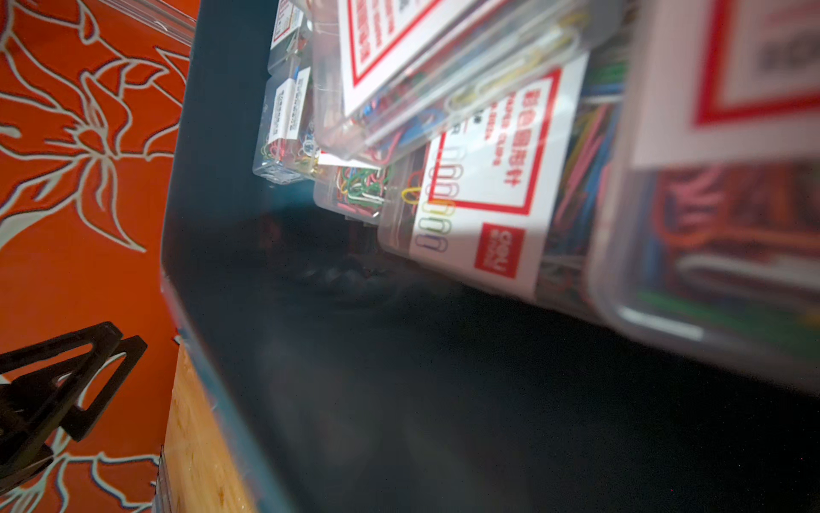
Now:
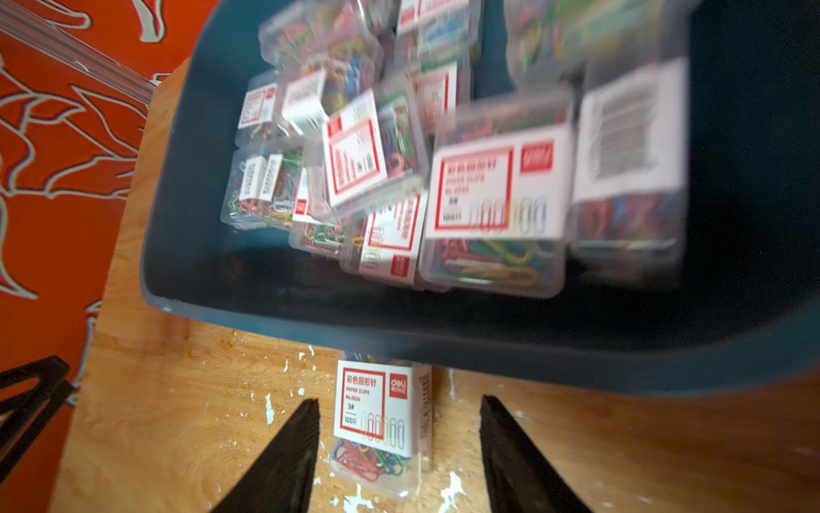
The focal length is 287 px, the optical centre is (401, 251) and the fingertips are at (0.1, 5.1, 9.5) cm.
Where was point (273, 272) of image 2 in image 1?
[321, 243]
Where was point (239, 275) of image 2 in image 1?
[278, 245]
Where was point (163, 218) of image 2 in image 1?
[184, 165]
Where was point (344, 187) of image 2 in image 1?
[370, 64]
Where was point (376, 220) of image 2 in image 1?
[445, 149]
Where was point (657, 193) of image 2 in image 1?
out of view
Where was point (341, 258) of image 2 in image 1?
[382, 226]
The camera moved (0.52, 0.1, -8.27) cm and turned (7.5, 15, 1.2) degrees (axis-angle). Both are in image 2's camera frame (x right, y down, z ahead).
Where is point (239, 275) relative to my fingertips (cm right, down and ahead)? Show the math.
In image 1: (278, 245)
Lens distortion: small
With the camera's turn undone = (278, 245) rotated by (-7.5, -15, -1.2) degrees = (174, 289)
Disparity in x = 174 − 239 = -65 px
Pixels from centre = 174 − 401 = -227 px
Depth = (focal length × move right − pixels from centre × move ahead) / disparity = (287 × 0.52 − (-227) × (-8.27)) / (-65) = (149.24 − 1877.29) / (-65) = -1728.05 / (-65) = 26.6 cm
Right of the camera = (x − centre x) × depth / focal length = (239 − 401) × 26.6 / 287 = -15.0 cm
Down from the camera = (y − centre y) × depth / focal length = (275 − 251) × 26.6 / 287 = 2.2 cm
From the fingertips = (right, down, depth) − fingertips = (-15.0, 2.2, 26.6) − (0.1, 5.1, 9.5) = (-15.1, -2.9, 17.1) cm
Between the fingers? no
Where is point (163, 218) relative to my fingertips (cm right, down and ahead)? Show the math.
In image 1: (184, 165)
Lens distortion: small
With the camera's turn undone = (184, 165) rotated by (-7.5, -15, -1.2) degrees = (43, 193)
Disparity in x = 43 − 163 = -120 px
Pixels from centre = 43 − 401 = -358 px
Depth = (focal length × move right − pixels from centre × move ahead) / disparity = (287 × 0.52 − (-358) × (-8.27)) / (-120) = (149.24 − 2960.66) / (-120) = -2811.42 / (-120) = 23.4 cm
Right of the camera ≈ -19.4 cm
Down from the camera ≈ -2.5 cm
From the fingertips = (right, down, depth) − fingertips = (-19.4, -2.5, 23.4) − (0.1, 5.1, 9.5) = (-19.5, -7.6, 13.9) cm
Between the fingers? no
